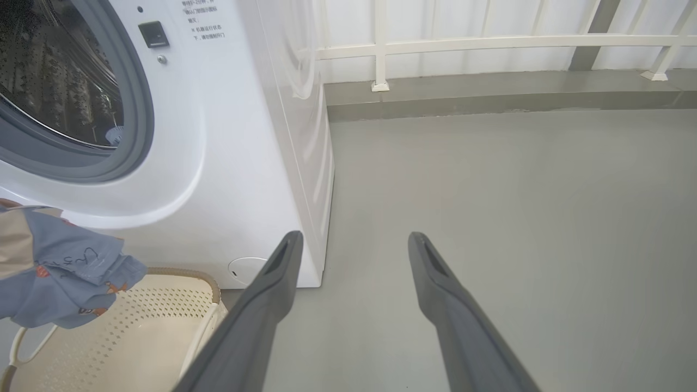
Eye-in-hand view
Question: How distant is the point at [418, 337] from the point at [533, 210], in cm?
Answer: 39.5 cm

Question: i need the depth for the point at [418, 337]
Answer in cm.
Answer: 41.7 cm

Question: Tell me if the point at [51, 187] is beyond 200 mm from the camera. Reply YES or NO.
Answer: YES

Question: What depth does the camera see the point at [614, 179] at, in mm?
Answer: 619 mm

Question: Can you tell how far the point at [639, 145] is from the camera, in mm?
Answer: 702 mm

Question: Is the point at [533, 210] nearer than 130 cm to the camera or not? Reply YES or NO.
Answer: YES

